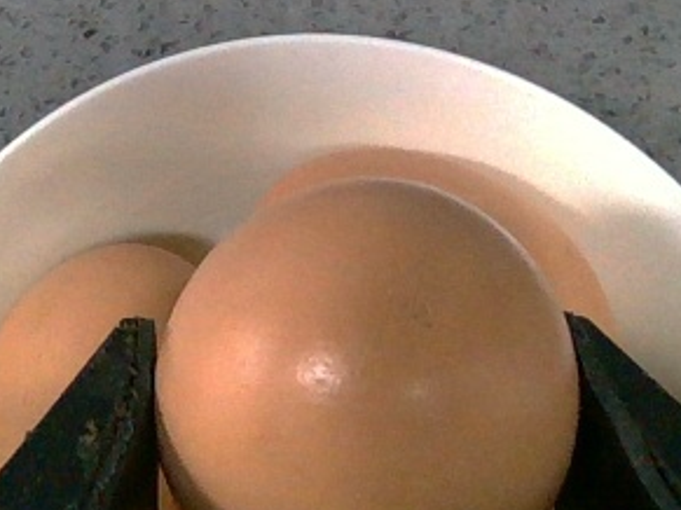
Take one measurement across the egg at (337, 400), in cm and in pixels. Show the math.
Physical size ≈ 3.8 cm
Endpoints: (157, 400), (576, 400)
Size in pixels = 576 - 157 = 419 px
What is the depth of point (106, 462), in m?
0.075
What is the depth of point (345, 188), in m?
0.091
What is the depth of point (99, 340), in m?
0.119
